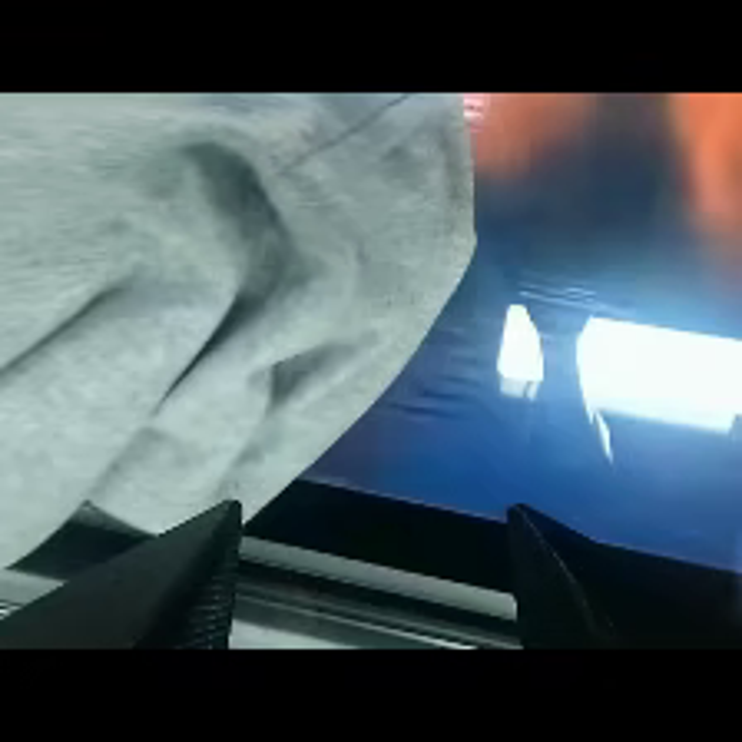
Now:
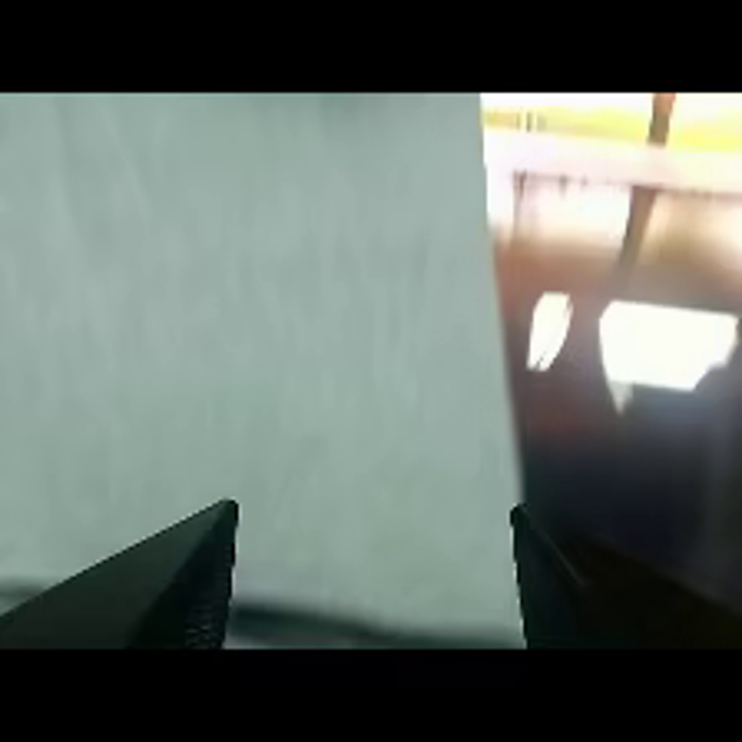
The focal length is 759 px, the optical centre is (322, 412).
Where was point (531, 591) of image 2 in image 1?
on the gripper
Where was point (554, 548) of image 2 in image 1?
on the gripper
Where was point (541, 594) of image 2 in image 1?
on the gripper
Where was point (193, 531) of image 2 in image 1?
on the gripper
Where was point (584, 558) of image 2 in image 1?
on the gripper
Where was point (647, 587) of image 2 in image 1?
on the gripper
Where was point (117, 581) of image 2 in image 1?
on the gripper
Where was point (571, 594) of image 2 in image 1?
on the gripper
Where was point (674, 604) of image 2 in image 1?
on the gripper
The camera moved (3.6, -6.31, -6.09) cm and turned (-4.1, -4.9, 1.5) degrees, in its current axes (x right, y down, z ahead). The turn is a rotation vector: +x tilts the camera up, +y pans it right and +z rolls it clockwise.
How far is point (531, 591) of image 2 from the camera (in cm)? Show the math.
Same point in image 1: it moves with the camera, so can't triangulate
Estimated depth ≈ 16.2 cm
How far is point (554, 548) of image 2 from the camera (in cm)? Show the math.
Same point in image 1: it moves with the camera, so can't triangulate
Estimated depth ≈ 14.5 cm
